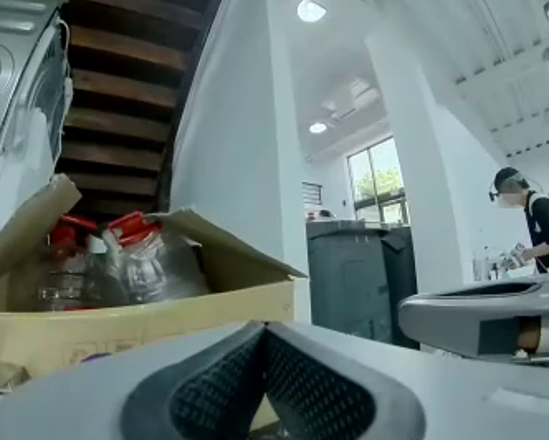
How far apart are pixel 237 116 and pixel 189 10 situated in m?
0.885

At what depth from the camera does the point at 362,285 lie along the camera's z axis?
3.501ft

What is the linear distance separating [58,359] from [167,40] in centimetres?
173.1

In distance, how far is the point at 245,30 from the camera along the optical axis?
1.106 metres

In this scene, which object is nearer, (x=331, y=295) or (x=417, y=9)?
(x=331, y=295)

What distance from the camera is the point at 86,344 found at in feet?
0.845

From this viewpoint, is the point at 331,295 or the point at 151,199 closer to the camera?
the point at 331,295

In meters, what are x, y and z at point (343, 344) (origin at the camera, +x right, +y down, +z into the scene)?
(0.024, 0.044, 0.083)

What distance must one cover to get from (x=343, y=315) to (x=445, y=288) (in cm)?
56.9

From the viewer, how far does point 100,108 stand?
4.656 feet

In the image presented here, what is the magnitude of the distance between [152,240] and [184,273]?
0.443ft

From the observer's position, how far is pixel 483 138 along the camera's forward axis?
126.33 inches

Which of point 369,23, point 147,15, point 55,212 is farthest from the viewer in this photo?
point 369,23

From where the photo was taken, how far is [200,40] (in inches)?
50.99

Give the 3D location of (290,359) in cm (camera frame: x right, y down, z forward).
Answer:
(0.6, 5.2, 8.7)

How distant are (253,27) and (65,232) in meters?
1.205

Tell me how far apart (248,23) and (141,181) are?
148.9cm

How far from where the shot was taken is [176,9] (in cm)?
114.4

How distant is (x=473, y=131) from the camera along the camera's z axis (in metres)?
2.941

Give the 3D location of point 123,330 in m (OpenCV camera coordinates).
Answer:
(-0.197, 0.149, 0.284)

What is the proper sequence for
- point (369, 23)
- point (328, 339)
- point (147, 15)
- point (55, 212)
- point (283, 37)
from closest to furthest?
point (328, 339) → point (55, 212) → point (283, 37) → point (147, 15) → point (369, 23)

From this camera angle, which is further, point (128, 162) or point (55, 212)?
point (128, 162)

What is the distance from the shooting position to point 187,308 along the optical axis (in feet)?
1.091
